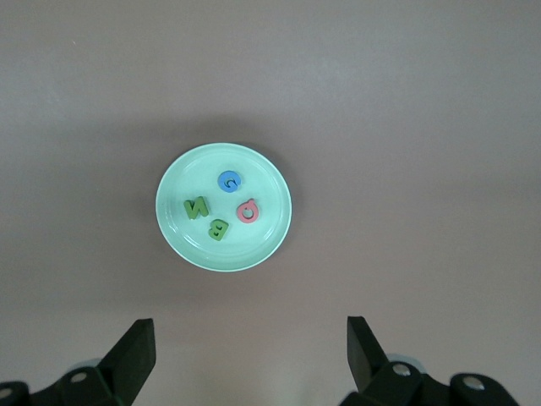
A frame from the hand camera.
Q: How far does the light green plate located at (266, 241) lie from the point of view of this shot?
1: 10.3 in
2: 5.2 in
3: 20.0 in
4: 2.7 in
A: 3
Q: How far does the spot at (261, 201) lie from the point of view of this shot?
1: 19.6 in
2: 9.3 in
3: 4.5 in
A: 1
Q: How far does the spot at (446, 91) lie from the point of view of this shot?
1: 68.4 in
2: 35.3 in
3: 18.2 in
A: 3
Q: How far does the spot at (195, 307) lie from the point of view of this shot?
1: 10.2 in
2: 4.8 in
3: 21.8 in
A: 3
